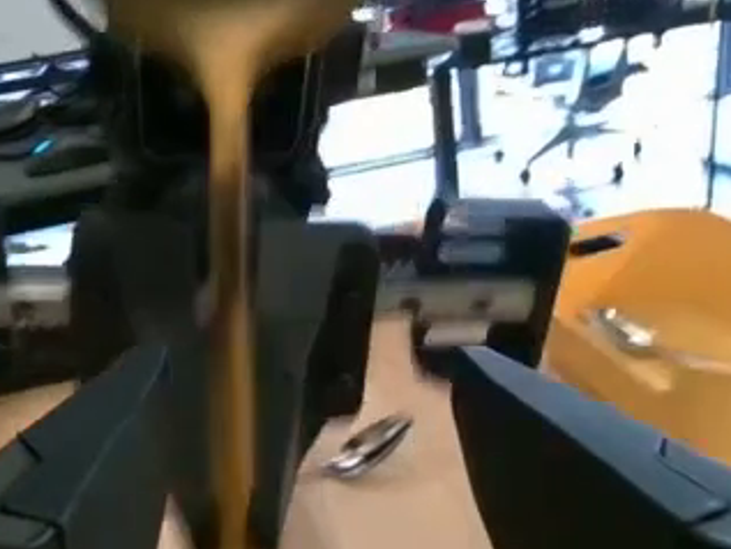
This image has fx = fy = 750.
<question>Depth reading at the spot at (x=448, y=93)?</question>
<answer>2.664 m</answer>
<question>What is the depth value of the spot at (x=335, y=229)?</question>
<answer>0.181 m</answer>
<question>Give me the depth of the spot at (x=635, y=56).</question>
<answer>3.461 m</answer>
